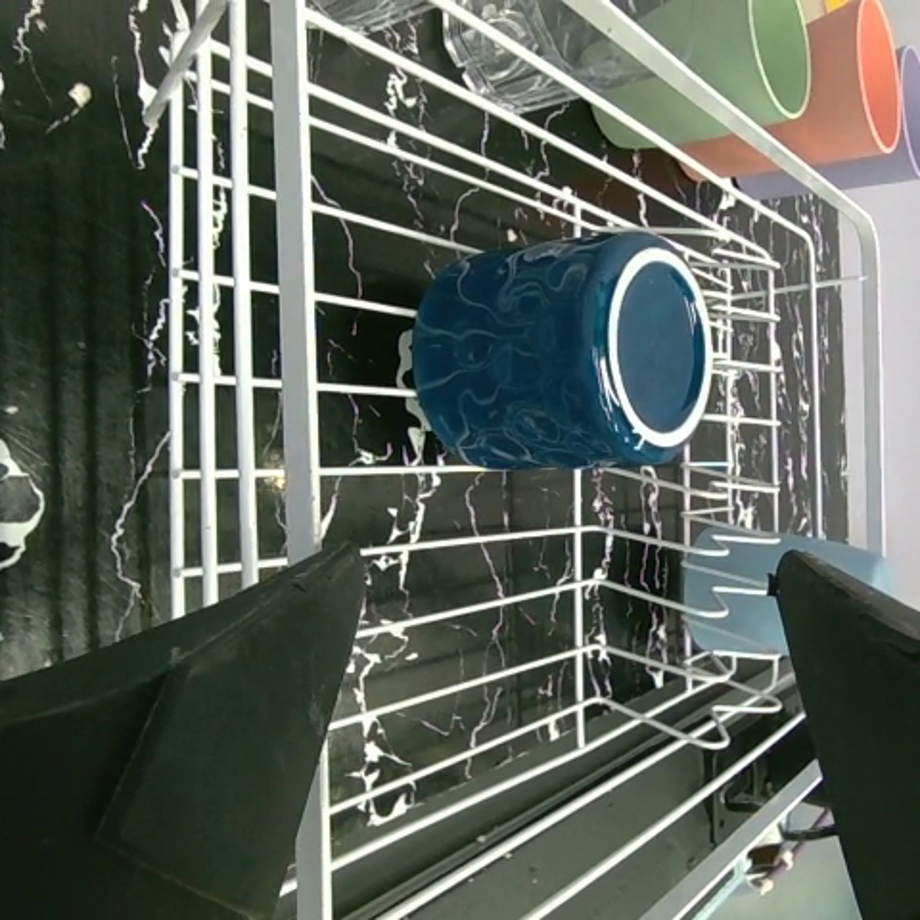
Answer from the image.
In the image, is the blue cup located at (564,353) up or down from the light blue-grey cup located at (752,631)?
up

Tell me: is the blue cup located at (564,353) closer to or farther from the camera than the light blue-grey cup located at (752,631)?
closer

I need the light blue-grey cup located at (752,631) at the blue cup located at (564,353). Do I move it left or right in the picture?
left

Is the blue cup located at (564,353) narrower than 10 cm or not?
yes

